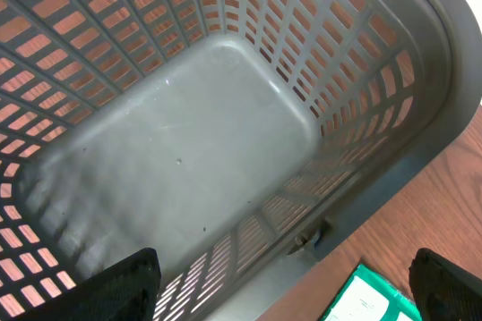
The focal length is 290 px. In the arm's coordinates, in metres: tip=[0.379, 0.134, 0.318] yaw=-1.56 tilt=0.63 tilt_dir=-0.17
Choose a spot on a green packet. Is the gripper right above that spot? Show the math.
Green packet: pixel (368, 300)
Where the gripper would land: (253, 222)
Gap right in the image ≈ 0.165 m
Gap up in the image ≈ -0.109 m
Image right, in the arm's axes = (cos(yaw), sin(yaw)) = (cos(-1.56), sin(-1.56)) = (0.011, -1.000)
Image up, in the arm's axes = (-sin(yaw), cos(yaw)) = (1.000, 0.011)
Move = gap right · image right + gap up · image up = 0.165 · (0.011, -1.000) + (-0.109) · (1.000, 0.011) = (-0.107, -0.166) m
Target = tip + move = (0.379, 0.134) + (-0.107, -0.166) = (0.272, -0.032) m
Distance to move = √((-0.107)² + (-0.166)²) = 0.197 m
Lined up (within 0.02 m)? 0.197 ≥ 0.02, so no
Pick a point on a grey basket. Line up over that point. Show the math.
Grey basket: pixel (293, 88)
Where the gripper would land: (253, 222)
Gap right in the image ≈ 0.053 m
Gap up in the image ≈ 0.194 m
Image right, in the arm's axes = (cos(yaw), sin(yaw)) = (cos(-1.56), sin(-1.56)) = (0.011, -1.000)
Image up, in the arm's axes = (-sin(yaw), cos(yaw)) = (1.000, 0.011)
Move = gap right · image right + gap up · image up = 0.053 · (0.011, -1.000) + 0.194 · (1.000, 0.011) = (0.195, -0.051) m
Target = tip + move = (0.379, 0.134) + (0.195, -0.051) = (0.574, 0.083) m
Distance to move = √(0.195² + (-0.051)²) = 0.202 m
Already lined up (within 0.02 m)? 0.202 ≥ 0.02, so no
